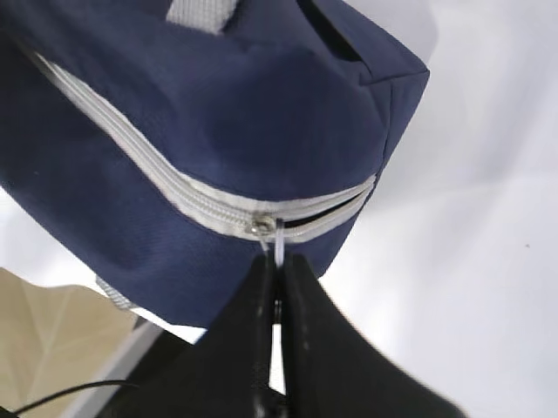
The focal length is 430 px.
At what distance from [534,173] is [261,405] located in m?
0.339

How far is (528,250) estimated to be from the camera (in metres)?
0.331

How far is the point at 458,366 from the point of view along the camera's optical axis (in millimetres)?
341

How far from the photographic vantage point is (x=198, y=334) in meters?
0.386

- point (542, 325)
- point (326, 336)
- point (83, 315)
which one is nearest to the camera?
point (326, 336)

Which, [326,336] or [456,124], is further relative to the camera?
[456,124]

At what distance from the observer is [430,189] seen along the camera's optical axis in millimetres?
348

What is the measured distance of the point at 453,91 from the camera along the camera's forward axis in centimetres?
34.4

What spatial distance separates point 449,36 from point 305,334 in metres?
0.333

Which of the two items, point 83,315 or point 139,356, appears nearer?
point 139,356

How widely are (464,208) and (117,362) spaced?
78.2 cm

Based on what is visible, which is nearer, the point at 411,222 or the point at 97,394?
the point at 411,222

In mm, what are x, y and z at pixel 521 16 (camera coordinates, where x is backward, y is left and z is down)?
(-332, -186, -137)

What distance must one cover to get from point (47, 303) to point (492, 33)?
1.345 metres

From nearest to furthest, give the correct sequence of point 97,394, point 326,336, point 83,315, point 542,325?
1. point 326,336
2. point 542,325
3. point 97,394
4. point 83,315

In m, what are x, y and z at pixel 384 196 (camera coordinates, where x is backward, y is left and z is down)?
(-0.356, -0.086, 0.003)

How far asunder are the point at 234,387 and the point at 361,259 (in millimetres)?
308

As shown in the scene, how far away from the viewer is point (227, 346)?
0.075 meters

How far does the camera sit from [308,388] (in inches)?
2.45

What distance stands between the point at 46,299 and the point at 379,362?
142.4 cm

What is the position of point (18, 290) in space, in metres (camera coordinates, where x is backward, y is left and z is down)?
(-1.301, 0.791, 0.294)

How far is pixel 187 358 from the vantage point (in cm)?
7.2

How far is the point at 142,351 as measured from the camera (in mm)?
890
